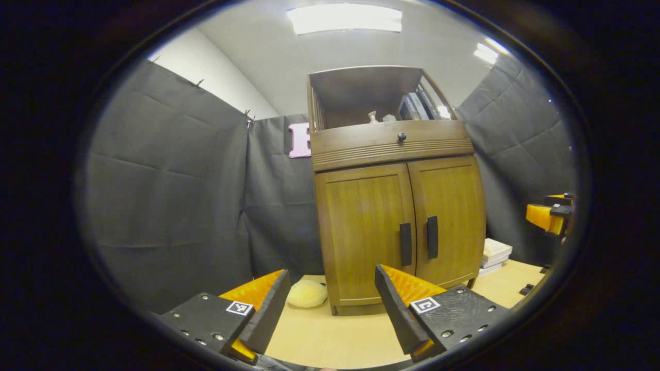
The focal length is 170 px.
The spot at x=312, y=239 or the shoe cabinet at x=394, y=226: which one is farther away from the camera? spot at x=312, y=239
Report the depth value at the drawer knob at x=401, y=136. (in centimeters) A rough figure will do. 31
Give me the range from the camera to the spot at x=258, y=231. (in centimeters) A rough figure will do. 69
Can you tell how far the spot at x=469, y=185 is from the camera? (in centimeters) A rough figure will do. 30
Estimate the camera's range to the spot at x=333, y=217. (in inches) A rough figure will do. 13
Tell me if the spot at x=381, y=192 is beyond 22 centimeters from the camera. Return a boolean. True
